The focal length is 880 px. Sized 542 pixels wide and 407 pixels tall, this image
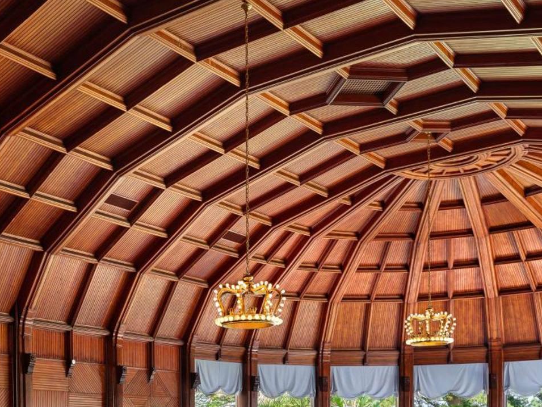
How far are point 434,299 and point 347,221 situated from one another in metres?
5.50

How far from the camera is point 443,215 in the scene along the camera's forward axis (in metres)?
30.2

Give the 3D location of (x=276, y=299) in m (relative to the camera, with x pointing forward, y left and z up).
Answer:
(20.86, -0.11, -2.27)

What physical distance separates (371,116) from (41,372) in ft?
36.4

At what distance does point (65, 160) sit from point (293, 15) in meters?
6.86

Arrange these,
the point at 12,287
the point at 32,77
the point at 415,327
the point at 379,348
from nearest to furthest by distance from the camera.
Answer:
the point at 32,77 → the point at 12,287 → the point at 415,327 → the point at 379,348

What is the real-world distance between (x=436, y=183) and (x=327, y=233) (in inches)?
157

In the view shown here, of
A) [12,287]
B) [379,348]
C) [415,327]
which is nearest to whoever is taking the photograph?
[12,287]

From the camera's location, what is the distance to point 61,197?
22092mm

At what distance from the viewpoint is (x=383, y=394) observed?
32.8 m

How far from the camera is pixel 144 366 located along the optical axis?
27293 millimetres

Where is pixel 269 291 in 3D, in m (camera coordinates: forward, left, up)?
(18.39, 0.04, -1.85)

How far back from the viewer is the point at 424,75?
65.3 feet

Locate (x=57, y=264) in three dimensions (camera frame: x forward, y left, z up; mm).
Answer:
(23631, 5853, -1643)

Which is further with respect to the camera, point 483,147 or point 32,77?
point 483,147

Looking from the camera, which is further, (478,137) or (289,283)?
(289,283)

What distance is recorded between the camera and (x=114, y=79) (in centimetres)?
1871

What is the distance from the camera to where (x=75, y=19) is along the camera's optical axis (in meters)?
16.5

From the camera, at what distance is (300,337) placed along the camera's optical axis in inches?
1276

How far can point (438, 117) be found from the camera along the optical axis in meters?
23.2

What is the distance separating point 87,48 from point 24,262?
7938 millimetres

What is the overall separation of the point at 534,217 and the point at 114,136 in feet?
48.0

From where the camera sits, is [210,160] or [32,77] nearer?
[32,77]
